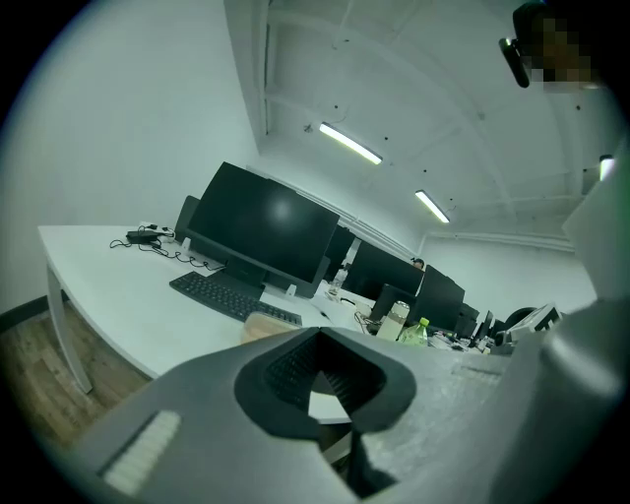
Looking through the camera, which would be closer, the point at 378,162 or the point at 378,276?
the point at 378,276

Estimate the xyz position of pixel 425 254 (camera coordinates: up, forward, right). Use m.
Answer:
(-0.055, 3.583, 3.019)

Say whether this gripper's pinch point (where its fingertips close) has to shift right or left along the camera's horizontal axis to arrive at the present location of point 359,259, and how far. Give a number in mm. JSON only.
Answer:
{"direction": "right", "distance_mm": 297}

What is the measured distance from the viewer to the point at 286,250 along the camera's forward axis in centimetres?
54.3

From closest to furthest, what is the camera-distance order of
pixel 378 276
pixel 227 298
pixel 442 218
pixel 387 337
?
pixel 227 298, pixel 387 337, pixel 378 276, pixel 442 218

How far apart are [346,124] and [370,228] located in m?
2.175

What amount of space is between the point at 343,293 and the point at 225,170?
112.7 centimetres

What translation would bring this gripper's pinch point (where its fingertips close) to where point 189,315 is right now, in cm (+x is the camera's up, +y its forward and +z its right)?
(-9.2, 15.5, -30.0)

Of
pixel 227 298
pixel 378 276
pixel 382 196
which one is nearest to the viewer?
pixel 227 298

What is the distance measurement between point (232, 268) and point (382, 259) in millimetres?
943

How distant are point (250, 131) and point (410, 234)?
4.485m

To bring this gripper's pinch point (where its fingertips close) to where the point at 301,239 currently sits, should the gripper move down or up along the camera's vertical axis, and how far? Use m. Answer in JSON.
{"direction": "up", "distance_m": 0.102}

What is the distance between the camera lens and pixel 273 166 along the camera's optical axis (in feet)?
9.705

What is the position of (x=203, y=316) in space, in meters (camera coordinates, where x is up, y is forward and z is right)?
(-0.154, 0.290, -0.272)

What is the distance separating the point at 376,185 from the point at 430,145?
1663 millimetres

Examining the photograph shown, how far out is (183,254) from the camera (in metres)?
0.513

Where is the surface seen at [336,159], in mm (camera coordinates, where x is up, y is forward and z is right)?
(2187, 3162, 460)

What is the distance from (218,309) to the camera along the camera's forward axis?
0.336 metres

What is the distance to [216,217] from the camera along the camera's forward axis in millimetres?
479

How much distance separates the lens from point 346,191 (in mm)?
3299

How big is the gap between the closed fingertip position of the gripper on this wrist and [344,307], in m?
0.535

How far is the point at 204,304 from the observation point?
0.328 m

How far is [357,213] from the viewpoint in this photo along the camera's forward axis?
3.384 m

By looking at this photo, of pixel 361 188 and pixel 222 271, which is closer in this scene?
pixel 222 271

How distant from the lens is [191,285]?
1.134 ft

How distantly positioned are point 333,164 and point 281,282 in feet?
11.052

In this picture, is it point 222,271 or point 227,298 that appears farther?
point 222,271
